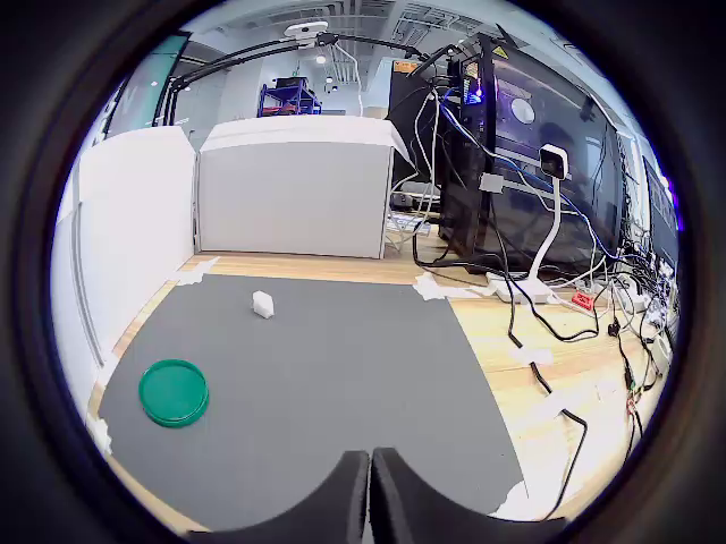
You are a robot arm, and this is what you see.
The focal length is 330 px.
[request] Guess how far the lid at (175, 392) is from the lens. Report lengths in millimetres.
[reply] 209 mm.
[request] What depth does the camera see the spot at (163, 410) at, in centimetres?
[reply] 18 cm.
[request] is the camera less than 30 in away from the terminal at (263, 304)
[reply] Yep.
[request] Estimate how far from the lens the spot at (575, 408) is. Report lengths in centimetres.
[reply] 21 cm.
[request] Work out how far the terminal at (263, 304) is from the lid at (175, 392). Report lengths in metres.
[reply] 0.16 m.
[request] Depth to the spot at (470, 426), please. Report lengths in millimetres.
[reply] 216 mm.
